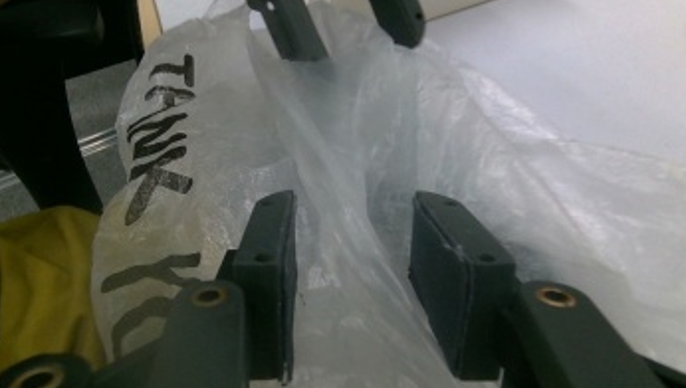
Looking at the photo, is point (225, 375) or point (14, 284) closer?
point (225, 375)

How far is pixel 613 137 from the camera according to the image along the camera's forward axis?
26.5cm

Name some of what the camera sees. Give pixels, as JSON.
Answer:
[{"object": "bag", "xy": [363, 161]}]

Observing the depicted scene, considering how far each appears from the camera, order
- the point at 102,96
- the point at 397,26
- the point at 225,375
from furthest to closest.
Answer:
1. the point at 102,96
2. the point at 397,26
3. the point at 225,375

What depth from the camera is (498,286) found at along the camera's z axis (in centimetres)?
7.4

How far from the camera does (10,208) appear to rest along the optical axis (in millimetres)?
1243

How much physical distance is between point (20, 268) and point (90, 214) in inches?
3.16

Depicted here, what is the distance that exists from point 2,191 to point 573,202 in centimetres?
159.6

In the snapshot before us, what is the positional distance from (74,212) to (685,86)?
1.560 feet

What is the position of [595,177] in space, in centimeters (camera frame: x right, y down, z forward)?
(13.6, -0.9, 24.0)

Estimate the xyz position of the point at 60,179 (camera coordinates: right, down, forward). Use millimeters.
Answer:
(-320, -17, 466)

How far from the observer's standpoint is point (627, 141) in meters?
0.26

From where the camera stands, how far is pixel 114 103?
1443mm

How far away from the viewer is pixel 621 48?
31.8 centimetres

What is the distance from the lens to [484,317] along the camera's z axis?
7.5 cm

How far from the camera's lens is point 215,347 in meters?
0.06

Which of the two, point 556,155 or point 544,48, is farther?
point 544,48

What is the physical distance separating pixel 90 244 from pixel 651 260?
1.185 ft
